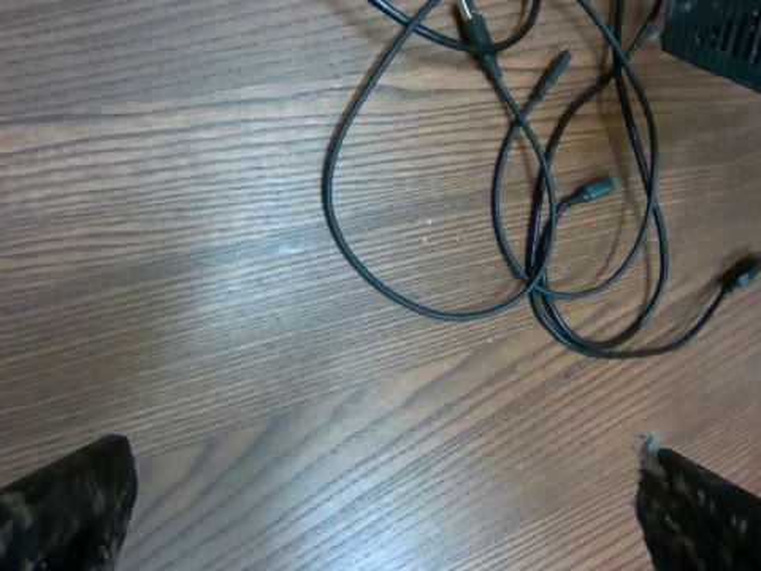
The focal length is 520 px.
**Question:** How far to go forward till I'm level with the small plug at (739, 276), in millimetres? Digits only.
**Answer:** 273

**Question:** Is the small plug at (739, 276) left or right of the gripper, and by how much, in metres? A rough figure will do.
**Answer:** right 0.25

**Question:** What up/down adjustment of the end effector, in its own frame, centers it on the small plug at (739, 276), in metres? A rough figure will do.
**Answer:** down 0.09

